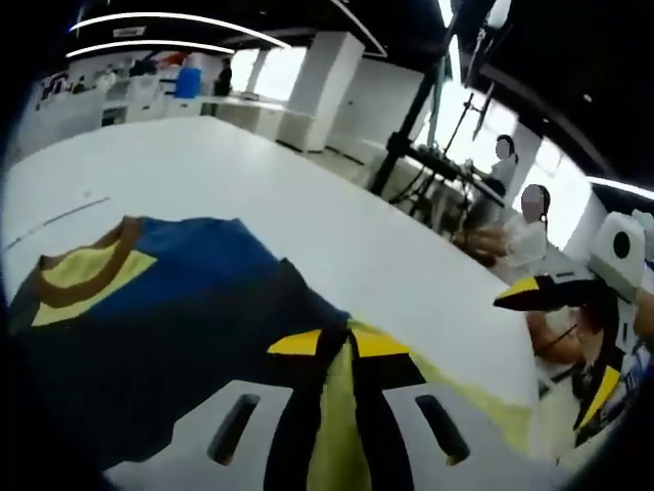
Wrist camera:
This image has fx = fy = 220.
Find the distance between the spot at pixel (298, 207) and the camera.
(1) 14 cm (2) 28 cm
2
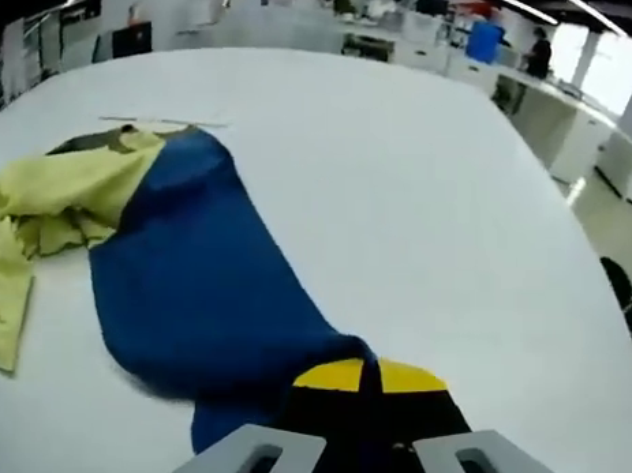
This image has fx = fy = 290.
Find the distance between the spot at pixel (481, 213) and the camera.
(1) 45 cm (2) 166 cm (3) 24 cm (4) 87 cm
3
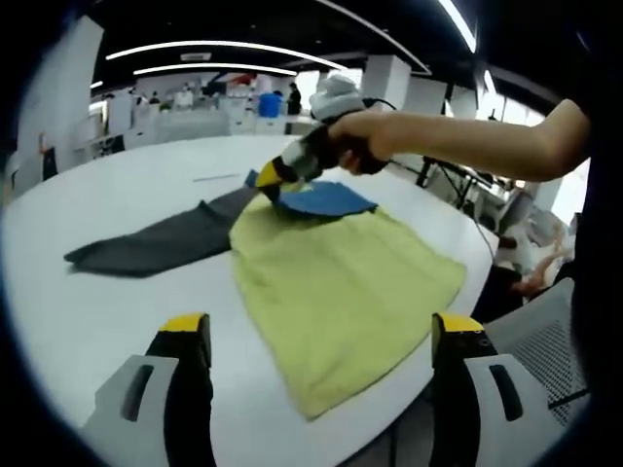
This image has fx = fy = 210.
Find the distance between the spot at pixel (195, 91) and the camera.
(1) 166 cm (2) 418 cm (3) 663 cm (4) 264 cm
2
